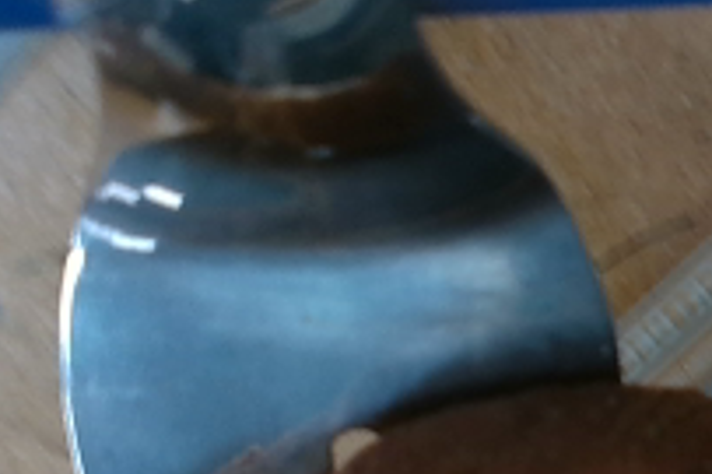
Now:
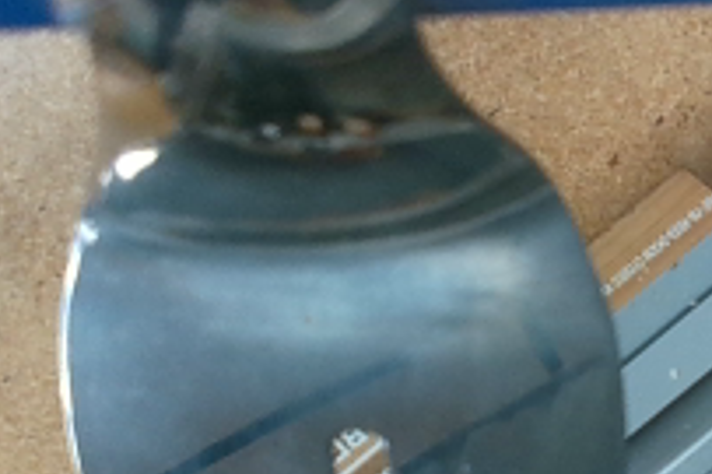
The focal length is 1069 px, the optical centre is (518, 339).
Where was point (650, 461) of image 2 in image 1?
out of view
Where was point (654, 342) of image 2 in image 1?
out of view
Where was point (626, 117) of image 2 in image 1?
out of view
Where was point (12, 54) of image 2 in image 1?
out of view
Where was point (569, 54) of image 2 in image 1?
out of view
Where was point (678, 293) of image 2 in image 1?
out of view
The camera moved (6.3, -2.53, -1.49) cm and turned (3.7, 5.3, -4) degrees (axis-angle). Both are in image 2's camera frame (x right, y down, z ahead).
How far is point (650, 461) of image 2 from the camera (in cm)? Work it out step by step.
In image 1: out of view, so can't triangulate
Depth by eye ≈ 22.1 cm
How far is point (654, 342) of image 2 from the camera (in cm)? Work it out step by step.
In image 1: out of view, so can't triangulate
Depth by eye ≈ 21.8 cm
